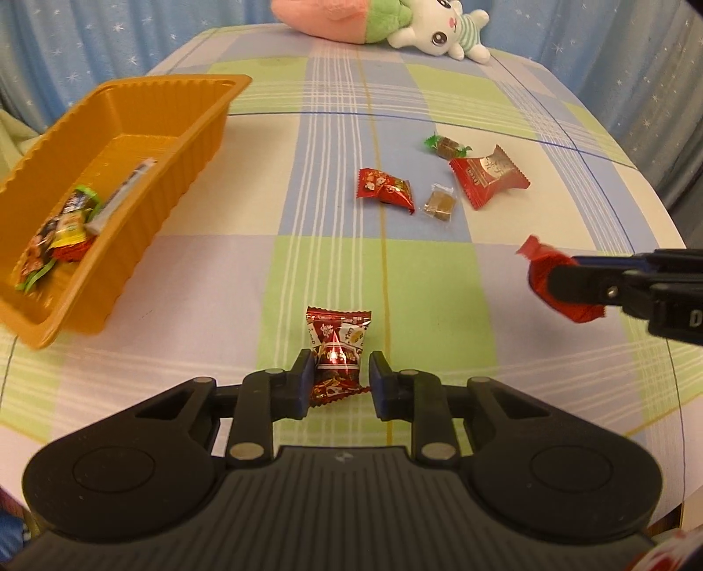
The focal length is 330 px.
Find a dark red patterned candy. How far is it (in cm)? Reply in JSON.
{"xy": [335, 351], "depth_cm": 15.5}
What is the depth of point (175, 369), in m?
0.175
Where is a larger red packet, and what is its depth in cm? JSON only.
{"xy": [488, 177], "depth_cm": 25.0}
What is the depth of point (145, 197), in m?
0.179
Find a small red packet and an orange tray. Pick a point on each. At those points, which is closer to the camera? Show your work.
Small red packet: at (387, 188), depth ≈ 24.1 cm
Orange tray: at (184, 145), depth ≈ 19.0 cm
Compare the depths: 19.0 < 24.1
Answer: orange tray
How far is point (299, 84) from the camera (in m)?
0.356
